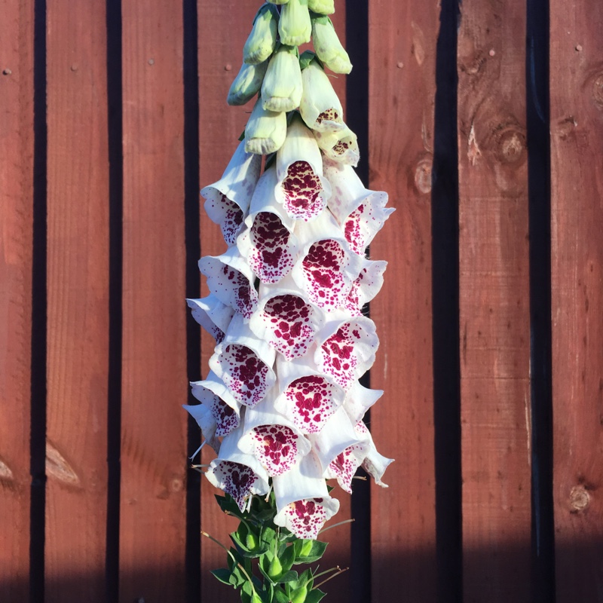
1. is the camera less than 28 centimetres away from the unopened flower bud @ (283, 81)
no
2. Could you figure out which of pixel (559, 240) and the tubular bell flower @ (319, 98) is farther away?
In this photo, of pixel (559, 240) and the tubular bell flower @ (319, 98), the more distant one is pixel (559, 240).
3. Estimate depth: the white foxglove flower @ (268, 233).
The camera's distance to the white foxglove flower @ (268, 233) comes out to 41.3 centimetres.
